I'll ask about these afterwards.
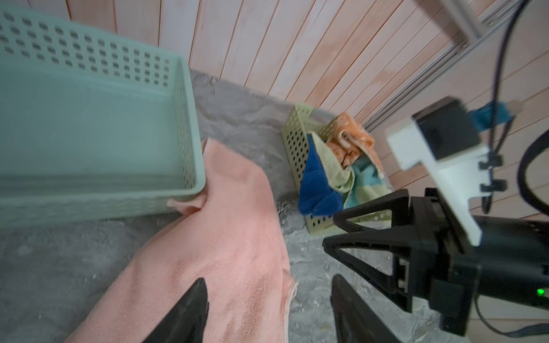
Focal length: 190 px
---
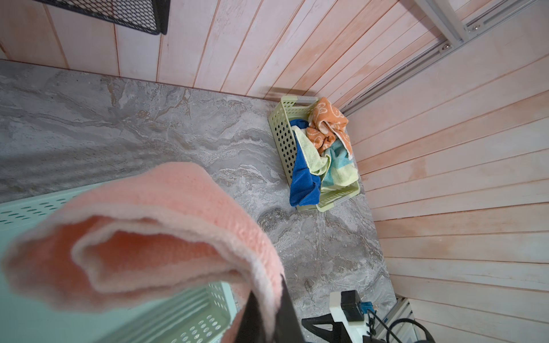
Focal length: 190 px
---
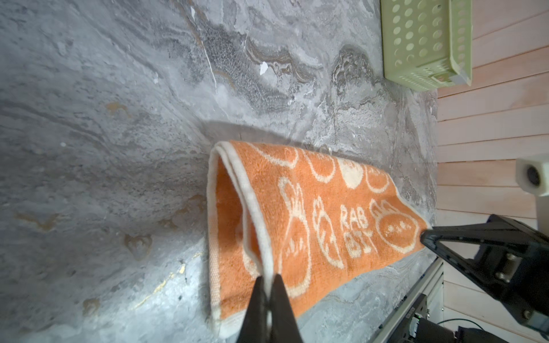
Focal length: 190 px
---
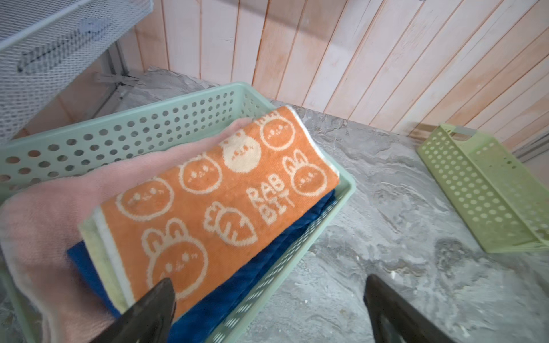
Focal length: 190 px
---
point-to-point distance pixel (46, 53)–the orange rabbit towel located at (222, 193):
19.7 centimetres
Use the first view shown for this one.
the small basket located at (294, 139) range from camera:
46.0 centimetres
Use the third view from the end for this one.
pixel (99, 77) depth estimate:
35.6 centimetres
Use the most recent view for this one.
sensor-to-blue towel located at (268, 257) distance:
24.8 centimetres
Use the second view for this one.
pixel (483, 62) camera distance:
51.8 centimetres
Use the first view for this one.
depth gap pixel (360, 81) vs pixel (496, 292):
49.7 centimetres
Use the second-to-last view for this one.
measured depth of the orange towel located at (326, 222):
18.4 centimetres
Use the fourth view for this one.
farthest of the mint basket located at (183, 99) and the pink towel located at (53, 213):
the mint basket
